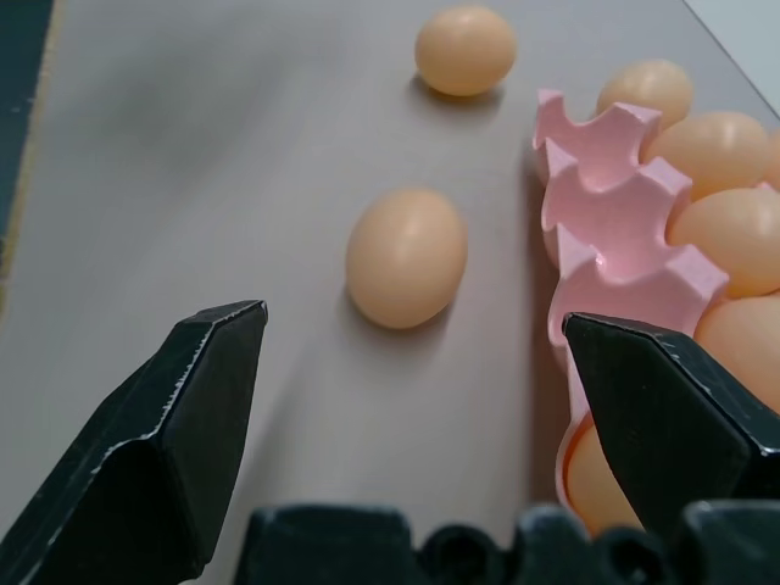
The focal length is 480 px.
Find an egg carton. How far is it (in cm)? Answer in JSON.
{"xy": [607, 206], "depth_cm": 18.9}
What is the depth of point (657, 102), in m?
0.215
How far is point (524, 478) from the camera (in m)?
0.148
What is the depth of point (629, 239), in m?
0.182
